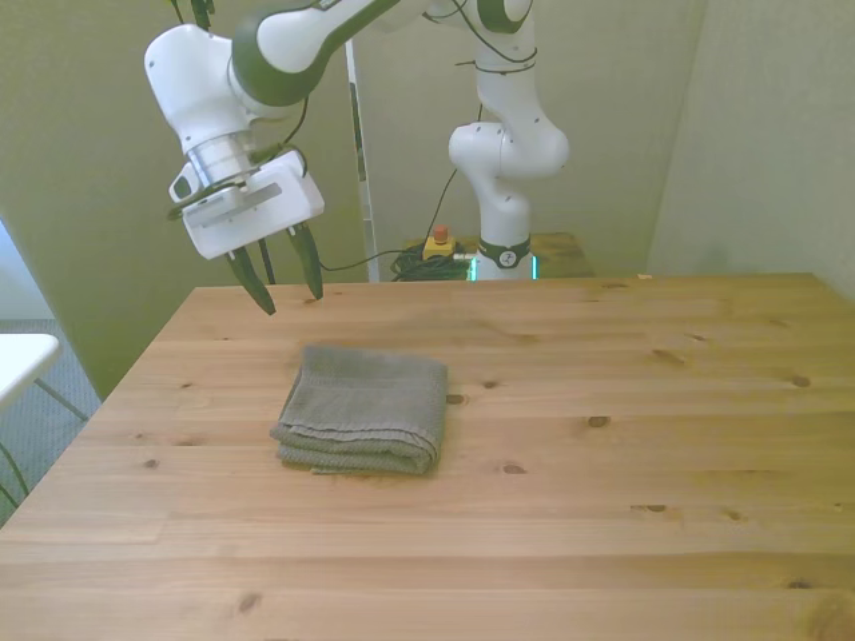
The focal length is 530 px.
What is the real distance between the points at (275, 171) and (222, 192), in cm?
7.7
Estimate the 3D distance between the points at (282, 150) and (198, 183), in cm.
11.3
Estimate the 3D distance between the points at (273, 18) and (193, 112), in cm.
14.3
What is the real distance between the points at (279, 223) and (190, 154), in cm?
12.8
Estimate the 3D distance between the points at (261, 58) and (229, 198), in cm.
17.9
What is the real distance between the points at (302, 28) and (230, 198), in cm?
21.8
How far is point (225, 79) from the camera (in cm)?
63.0
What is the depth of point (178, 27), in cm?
59.5
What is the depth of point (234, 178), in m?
0.641
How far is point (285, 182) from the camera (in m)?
0.626
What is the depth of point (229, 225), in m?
0.678
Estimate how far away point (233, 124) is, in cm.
62.7
